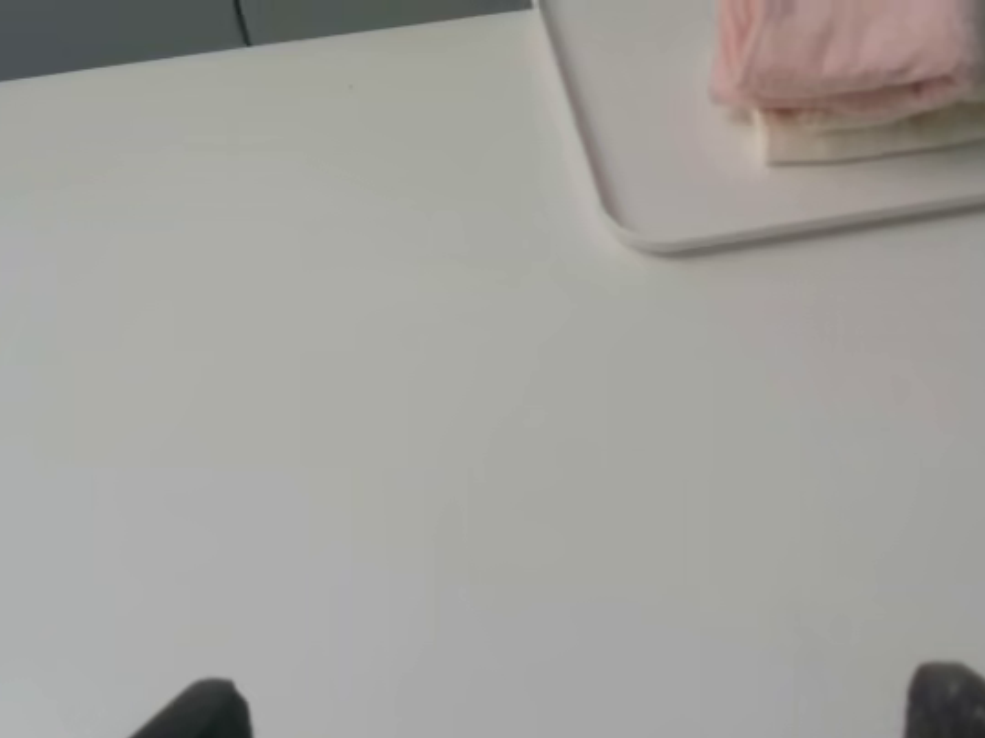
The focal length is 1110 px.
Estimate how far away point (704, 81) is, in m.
0.622
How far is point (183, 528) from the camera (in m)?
0.450
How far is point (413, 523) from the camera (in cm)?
45.1
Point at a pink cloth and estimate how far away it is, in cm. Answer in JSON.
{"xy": [856, 59], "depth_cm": 53.2}
